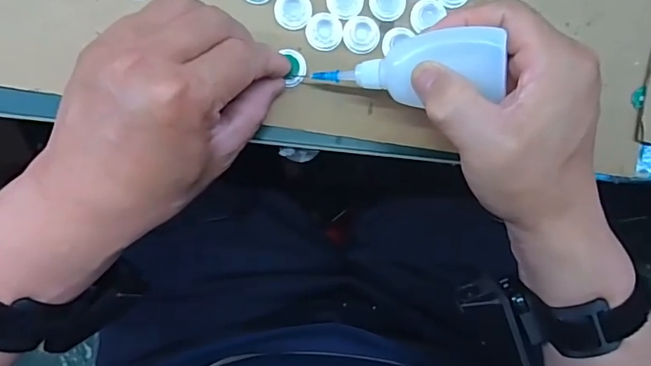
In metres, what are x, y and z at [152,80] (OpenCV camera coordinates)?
(-0.079, -0.047, 0.223)

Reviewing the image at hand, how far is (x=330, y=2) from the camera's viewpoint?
0.302m

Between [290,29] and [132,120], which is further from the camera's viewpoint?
[290,29]

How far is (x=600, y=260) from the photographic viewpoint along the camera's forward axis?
25.0 cm

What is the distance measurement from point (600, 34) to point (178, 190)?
0.279m

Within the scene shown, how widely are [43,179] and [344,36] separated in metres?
0.190

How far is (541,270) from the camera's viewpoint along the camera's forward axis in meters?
0.264

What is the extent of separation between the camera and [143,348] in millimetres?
404

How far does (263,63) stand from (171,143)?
0.066 metres

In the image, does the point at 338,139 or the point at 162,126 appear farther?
the point at 338,139

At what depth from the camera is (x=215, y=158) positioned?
0.265m

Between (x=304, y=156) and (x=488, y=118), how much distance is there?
131 millimetres

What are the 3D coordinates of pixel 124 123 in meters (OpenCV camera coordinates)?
(-0.095, -0.028, 0.228)

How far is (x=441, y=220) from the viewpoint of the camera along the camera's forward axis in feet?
1.462

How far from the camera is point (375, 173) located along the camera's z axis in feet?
1.546

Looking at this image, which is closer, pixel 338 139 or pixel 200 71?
pixel 200 71

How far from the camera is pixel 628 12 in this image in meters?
0.303

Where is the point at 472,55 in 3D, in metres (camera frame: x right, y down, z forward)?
(0.075, -0.064, 0.241)

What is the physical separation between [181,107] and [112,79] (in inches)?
1.37

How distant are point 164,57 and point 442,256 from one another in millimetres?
309

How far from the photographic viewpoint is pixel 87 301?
11.28 inches
